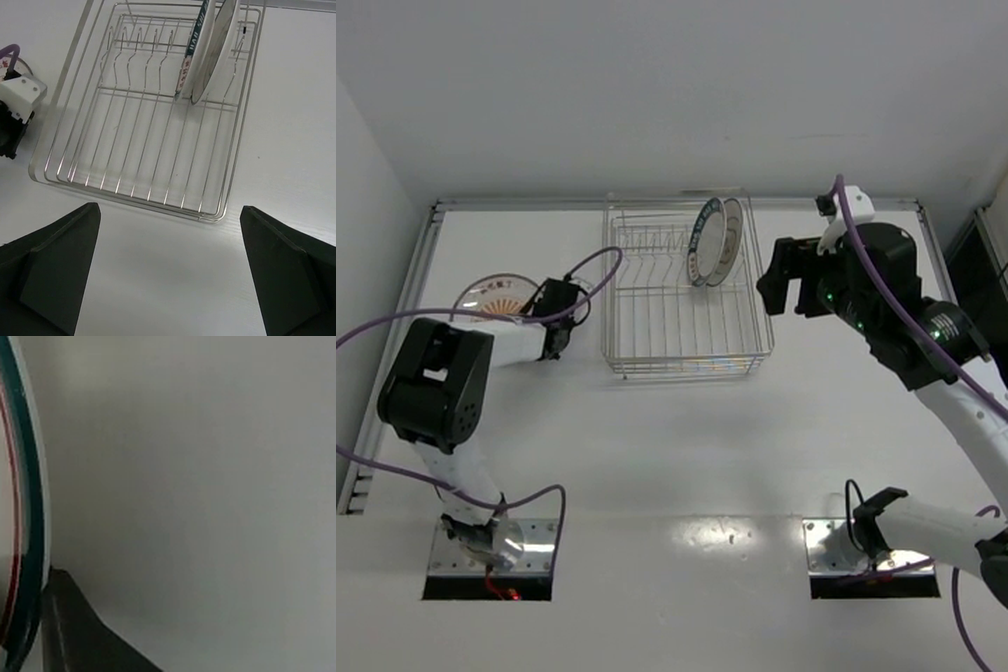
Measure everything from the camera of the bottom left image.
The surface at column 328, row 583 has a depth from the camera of one hundred twenty-seven millimetres.
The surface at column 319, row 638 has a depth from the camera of one hundred thirty-two millimetres.
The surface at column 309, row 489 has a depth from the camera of one hundred twenty-two millimetres.
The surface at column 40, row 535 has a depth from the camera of one hundred forty millimetres.
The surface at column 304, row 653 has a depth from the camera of one hundred thirty-four millimetres.
